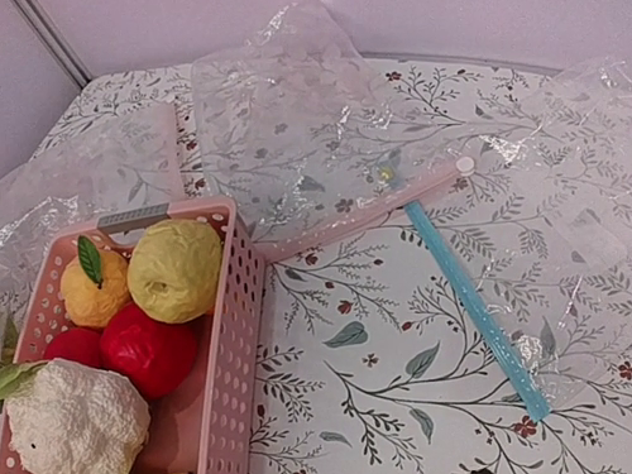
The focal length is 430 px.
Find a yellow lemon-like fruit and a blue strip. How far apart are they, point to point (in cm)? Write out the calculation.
Yellow lemon-like fruit: pixel (173, 274), depth: about 25.9 cm
Blue strip: pixel (539, 407), depth: about 26.6 cm
Offset across the image: about 26.0 cm
Depth offset = 26.6 - 25.9 = 0.7 cm
Total distance = sqrt(offset across the image^2 + depth offset^2) = sqrt(26.0^2 + 0.7^2) = 26.0 cm
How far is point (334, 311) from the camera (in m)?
0.344
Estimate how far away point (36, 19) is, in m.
0.577
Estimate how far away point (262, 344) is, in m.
0.346
